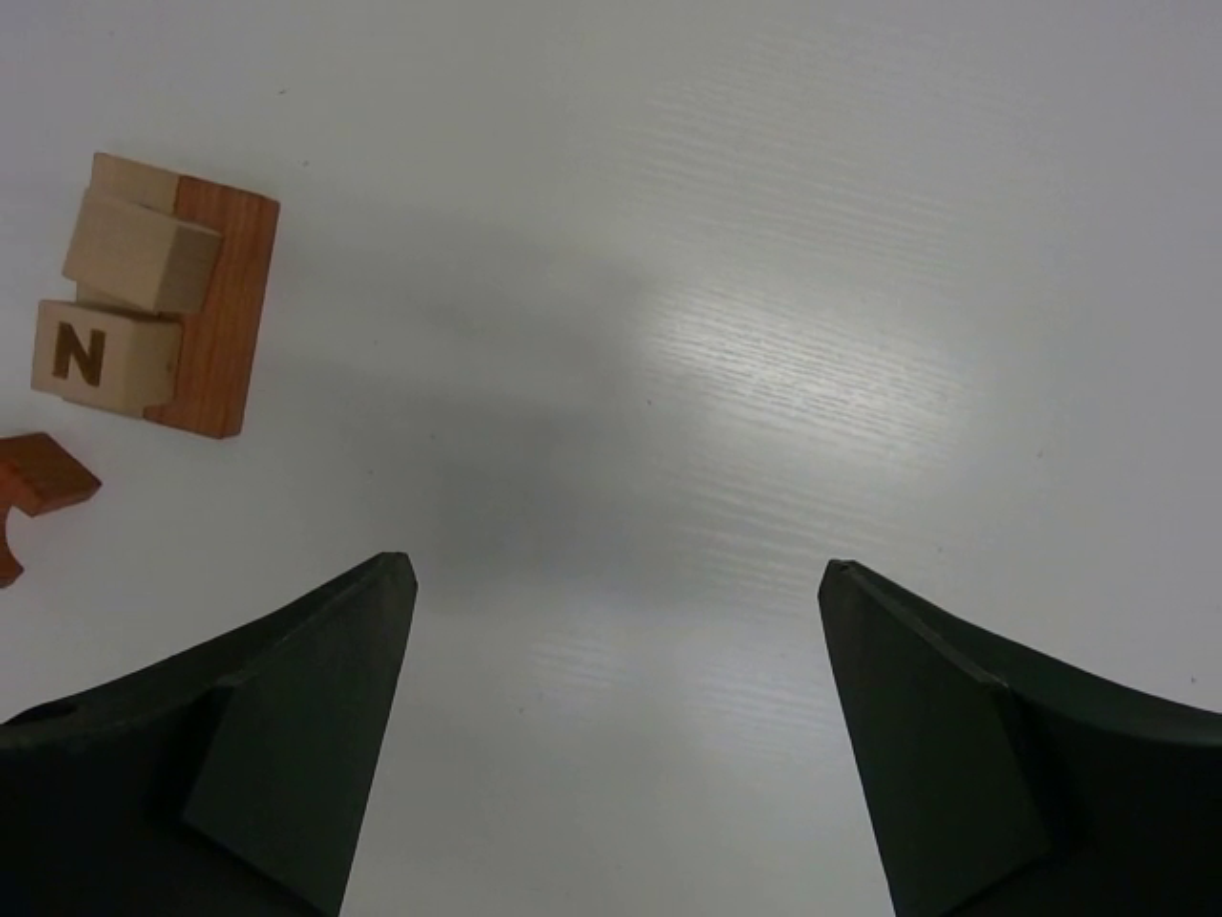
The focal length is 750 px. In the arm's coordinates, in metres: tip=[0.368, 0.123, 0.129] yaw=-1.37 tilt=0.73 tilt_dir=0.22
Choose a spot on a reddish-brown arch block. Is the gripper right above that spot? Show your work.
Reddish-brown arch block: pixel (44, 482)
Spot straight below the gripper: (618, 478)
Gap right in the image ≈ -0.207 m
Gap up in the image ≈ 0.002 m
Image right, in the arm's axes = (cos(yaw), sin(yaw)) = (cos(-1.37), sin(-1.37)) = (0.199, -0.980)
Image up, in the arm's axes = (-sin(yaw), cos(yaw)) = (0.980, 0.199)
Move = gap right * image right + gap up * image up = -0.207 * (0.199, -0.980) + 0.002 * (0.980, 0.199) = (-0.039, 0.203) m
Target = tip + move = (0.368, 0.123) + (-0.039, 0.203) = (0.329, 0.326) m
Length of the move = sqrt((-0.039)^2 + 0.203^2) = 0.207 m
Lined up (within 0.02 m)? 0.207 >= 0.02, so no
